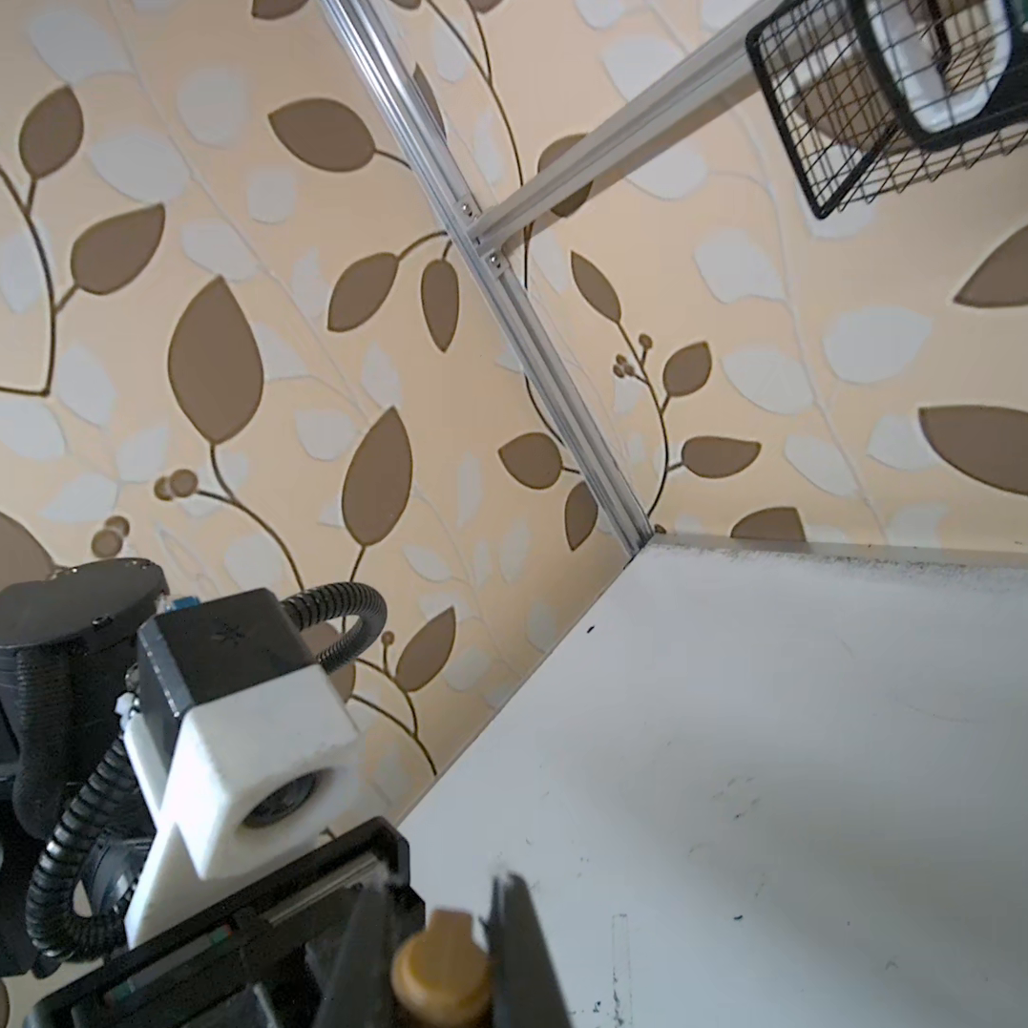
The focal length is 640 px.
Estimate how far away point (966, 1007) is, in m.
0.325
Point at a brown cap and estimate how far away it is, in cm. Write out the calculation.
Position in the image: (440, 964)
Opposite edges: (391, 968), (489, 968)
Span in pixels = 489 - 391 = 98 px
Actual span ≈ 1.2 cm
Distance from the camera = focal length × actual span / span in pixels = 640 × 1.2 / 98 = 7.8 cm
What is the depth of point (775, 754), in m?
0.499
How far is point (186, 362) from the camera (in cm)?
65.3
